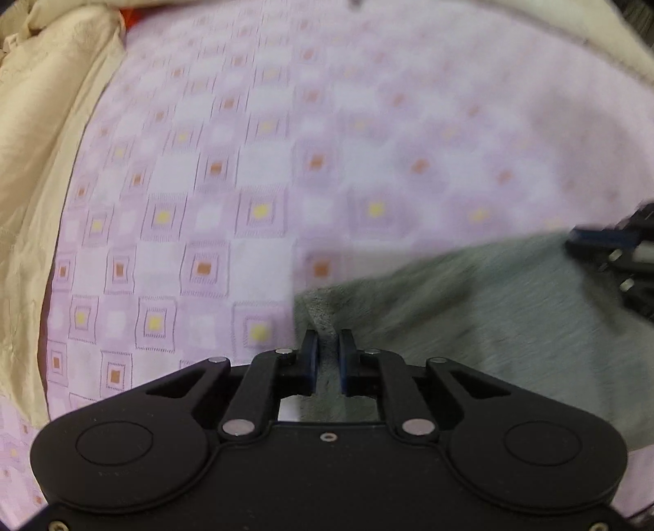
point 252,425 depth value: 6.1 cm
point 295,338 observed depth: 15.4 cm
point 561,260 depth value: 15.9 cm
